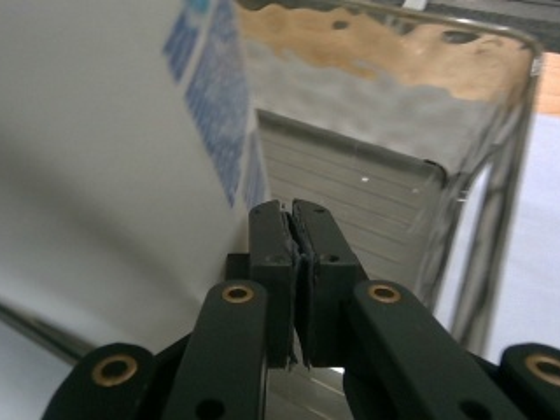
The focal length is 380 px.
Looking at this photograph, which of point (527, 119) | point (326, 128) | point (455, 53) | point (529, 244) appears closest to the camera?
point (527, 119)

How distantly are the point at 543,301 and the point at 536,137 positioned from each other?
0.09m

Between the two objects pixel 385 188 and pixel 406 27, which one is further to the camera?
pixel 385 188

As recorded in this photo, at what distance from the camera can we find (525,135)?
11.4 cm

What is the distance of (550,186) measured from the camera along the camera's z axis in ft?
0.63

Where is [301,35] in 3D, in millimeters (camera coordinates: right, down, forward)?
(10, -78, 171)

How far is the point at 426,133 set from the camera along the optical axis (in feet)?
0.61

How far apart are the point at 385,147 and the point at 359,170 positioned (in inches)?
0.78

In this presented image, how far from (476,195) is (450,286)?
0.04 meters

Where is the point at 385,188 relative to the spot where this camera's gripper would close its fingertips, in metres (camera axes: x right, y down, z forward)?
(0.051, -0.017, 0.080)

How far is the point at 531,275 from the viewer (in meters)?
0.17

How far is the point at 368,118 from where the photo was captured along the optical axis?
7.62 inches

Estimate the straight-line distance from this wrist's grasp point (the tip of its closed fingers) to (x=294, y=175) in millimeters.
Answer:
89

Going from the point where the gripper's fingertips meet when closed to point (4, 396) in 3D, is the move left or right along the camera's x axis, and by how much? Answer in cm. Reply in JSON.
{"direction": "left", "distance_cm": 11.5}

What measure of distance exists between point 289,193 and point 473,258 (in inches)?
3.96

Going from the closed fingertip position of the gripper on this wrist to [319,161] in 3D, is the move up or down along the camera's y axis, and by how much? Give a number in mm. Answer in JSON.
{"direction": "up", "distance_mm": 32}

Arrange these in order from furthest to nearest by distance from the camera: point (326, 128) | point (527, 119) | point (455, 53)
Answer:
point (326, 128) > point (455, 53) > point (527, 119)

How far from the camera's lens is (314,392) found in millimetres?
141

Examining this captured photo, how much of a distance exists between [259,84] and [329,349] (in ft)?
0.53

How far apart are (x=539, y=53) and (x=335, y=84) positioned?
0.267ft

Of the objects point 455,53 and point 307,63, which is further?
point 307,63

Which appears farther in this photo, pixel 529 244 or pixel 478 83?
pixel 529 244

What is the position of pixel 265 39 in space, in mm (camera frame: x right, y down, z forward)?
(-7, -81, 179)

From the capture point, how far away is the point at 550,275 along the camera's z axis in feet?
0.56

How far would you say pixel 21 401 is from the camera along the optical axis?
0.15 metres

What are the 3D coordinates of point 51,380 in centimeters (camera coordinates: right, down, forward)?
(-9.5, 7.1, 15.1)

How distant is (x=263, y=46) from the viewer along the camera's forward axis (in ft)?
0.60
